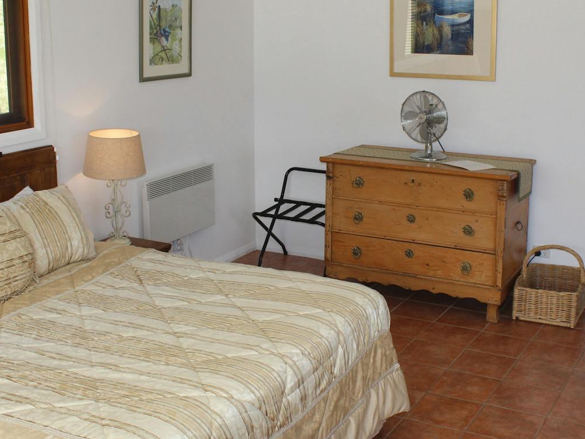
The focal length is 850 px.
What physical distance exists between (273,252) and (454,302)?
155 centimetres

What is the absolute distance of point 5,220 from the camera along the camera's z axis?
142 inches

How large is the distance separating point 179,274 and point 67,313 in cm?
61

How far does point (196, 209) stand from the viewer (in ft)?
18.3

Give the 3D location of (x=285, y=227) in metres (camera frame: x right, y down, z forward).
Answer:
(-0.05, 0.05, 6.34)

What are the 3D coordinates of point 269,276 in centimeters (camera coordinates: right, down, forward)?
(-10, 25, 379)

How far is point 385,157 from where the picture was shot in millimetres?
5317

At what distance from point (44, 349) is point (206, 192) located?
2.74 m

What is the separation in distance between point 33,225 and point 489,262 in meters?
2.60

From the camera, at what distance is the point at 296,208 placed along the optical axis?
6.18 meters

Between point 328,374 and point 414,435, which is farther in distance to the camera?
point 414,435

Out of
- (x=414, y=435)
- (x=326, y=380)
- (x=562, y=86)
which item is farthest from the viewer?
(x=562, y=86)

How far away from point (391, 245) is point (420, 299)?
1.53 feet

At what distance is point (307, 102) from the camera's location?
6032mm

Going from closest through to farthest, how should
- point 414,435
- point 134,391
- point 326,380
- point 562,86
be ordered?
point 134,391, point 326,380, point 414,435, point 562,86

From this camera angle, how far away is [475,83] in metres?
5.47

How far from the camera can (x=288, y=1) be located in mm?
5925

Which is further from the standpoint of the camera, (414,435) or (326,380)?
(414,435)

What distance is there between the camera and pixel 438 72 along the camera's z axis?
5554 millimetres

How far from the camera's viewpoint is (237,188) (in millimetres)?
6179

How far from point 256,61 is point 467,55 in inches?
61.5

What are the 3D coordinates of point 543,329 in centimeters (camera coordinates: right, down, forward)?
(147, 64, 501)
